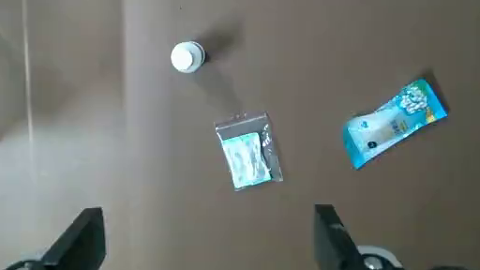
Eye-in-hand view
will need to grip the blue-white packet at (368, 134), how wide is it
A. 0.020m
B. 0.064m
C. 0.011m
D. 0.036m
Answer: B
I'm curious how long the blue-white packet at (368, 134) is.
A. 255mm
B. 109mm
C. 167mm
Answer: C
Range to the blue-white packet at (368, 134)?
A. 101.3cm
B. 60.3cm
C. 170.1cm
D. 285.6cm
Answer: B
